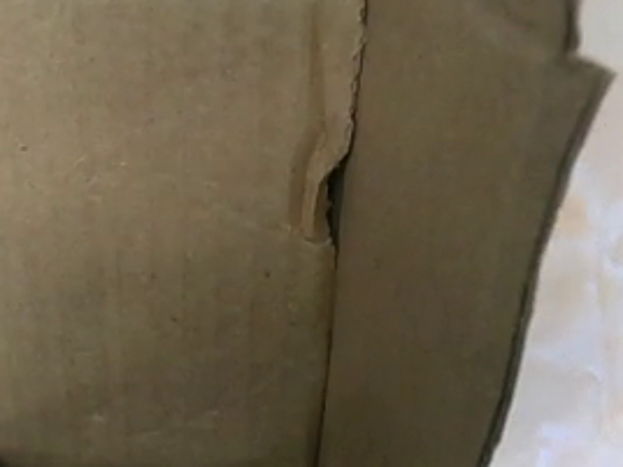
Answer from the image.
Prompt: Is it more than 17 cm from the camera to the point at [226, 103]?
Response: No

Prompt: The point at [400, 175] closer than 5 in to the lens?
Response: Yes

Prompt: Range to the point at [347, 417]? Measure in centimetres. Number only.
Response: 10.0

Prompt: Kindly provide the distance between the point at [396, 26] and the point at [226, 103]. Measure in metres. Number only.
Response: 0.020

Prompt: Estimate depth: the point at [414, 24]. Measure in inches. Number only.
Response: 3.1

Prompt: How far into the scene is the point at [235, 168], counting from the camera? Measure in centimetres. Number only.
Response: 9.6

